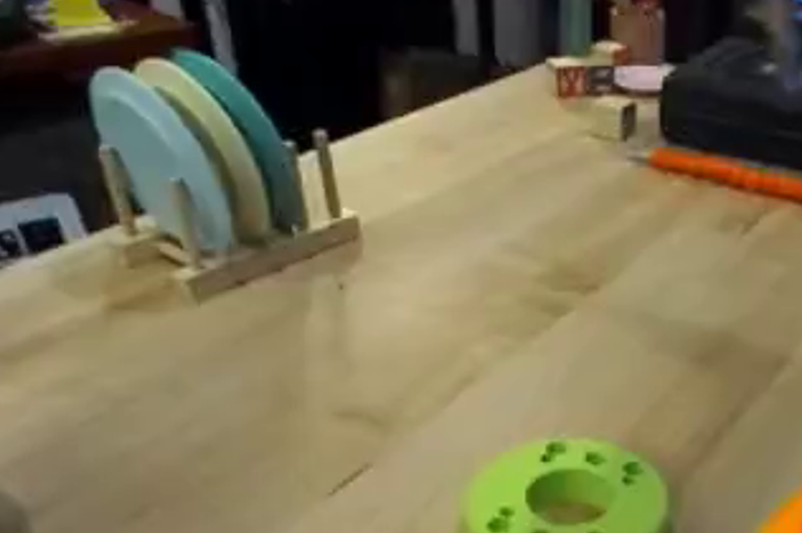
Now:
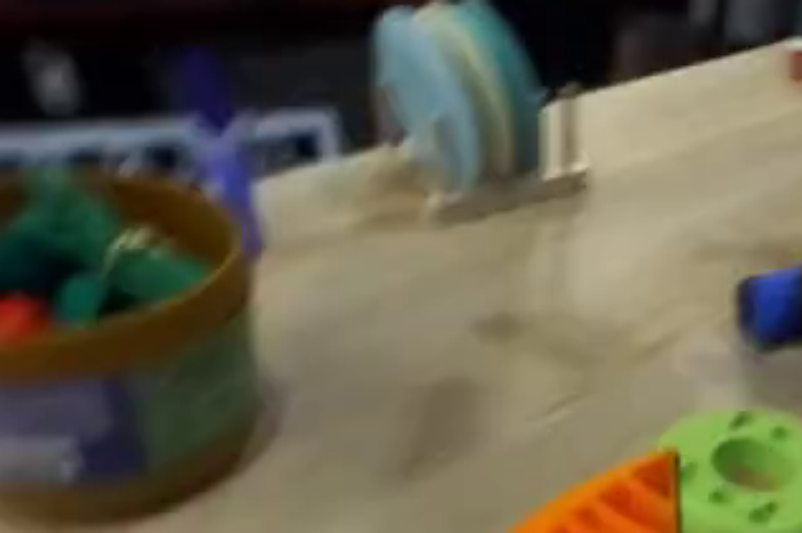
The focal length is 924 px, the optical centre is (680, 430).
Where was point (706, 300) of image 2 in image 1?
[501, 334]
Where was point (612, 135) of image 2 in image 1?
[379, 178]
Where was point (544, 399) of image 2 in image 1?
[339, 468]
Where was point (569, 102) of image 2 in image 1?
[326, 149]
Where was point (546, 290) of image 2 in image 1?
[326, 351]
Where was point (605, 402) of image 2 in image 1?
[406, 459]
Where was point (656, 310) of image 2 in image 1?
[448, 353]
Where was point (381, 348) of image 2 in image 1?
[144, 446]
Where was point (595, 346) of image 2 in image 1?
[387, 401]
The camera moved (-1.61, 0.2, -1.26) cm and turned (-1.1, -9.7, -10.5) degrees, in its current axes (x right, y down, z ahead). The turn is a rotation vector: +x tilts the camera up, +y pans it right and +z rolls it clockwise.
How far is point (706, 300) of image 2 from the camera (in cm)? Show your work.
Match in image 1: (501, 334)
Lens distortion: small
With the camera's turn undone = (501, 334) rotated by (1.1, 9.7, 10.5) degrees = (680, 301)
Disparity in x = 680 - 706 = -26 px
Pixels from centre = 680 - 680 = 0 px
Depth = (focal length * move right - pixels from centre * move ahead) / disparity = (924 * (-1.61) - 0 * (-1.26)) / (-26) = (-1487.64 - 0) / (-26) = -1487.64 / (-26) = 57.2 cm
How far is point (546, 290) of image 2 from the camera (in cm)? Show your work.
Match in image 1: (326, 351)
Lens distortion: small
With the camera's turn undone = (326, 351) rotated by (1.1, 9.7, 10.5) degrees = (515, 291)
Disparity in x = 515 - 546 = -31 px
Pixels from centre = 515 - 680 = -165 px
Depth = (focal length * move right - pixels from centre * move ahead) / disparity = (924 * (-1.61) - (-165) * (-1.26)) / (-31) = (-1487.64 - 207.9) / (-31) = -1695.54 / (-31) = 54.7 cm
